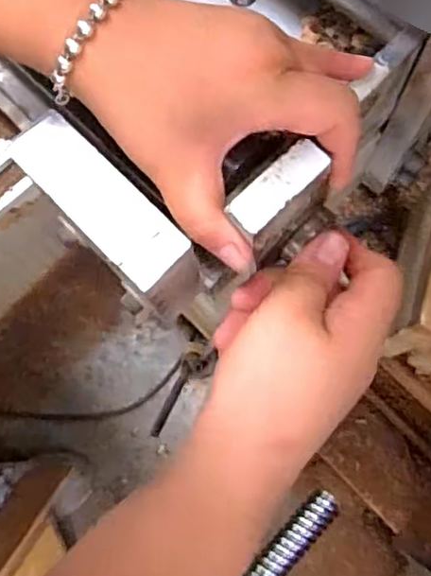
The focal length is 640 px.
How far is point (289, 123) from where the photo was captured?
0.250 m

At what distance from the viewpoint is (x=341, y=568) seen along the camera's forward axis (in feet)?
3.630

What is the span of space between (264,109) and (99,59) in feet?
0.228

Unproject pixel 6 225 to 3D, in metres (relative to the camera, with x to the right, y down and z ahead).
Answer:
(-0.278, -0.086, 0.855)

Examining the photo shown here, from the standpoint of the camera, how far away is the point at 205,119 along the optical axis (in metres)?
0.249

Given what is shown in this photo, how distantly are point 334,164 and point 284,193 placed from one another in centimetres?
2.8

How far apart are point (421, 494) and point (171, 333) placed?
25.24 inches

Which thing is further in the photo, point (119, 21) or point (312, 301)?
point (312, 301)

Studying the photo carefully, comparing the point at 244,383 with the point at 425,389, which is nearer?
the point at 244,383

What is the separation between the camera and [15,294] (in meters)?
1.018

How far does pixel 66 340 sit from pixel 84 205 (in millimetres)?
963

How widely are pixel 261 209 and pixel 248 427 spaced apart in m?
0.086

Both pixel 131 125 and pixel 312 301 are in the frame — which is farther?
pixel 312 301

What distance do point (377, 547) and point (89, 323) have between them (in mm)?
622

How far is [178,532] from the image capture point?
25.3 cm

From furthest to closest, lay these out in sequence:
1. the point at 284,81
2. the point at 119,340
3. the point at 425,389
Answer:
the point at 119,340 > the point at 425,389 > the point at 284,81

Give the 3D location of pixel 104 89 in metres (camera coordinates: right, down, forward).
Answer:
(-0.045, -0.081, 0.253)

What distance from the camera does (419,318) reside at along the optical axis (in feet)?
1.117

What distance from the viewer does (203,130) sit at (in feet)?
0.825

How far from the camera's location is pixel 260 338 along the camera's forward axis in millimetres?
277

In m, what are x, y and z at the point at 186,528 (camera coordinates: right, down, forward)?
(-0.010, 0.087, 0.253)

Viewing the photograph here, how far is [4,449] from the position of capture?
118.3 centimetres

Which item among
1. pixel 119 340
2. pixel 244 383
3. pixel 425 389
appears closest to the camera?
pixel 244 383
